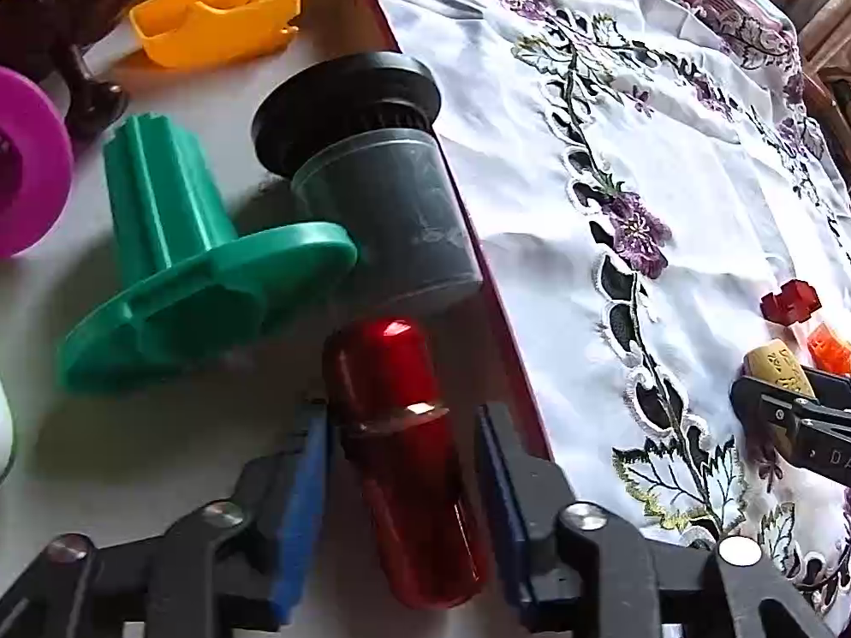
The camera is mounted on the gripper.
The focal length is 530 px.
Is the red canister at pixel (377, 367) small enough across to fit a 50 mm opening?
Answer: Yep
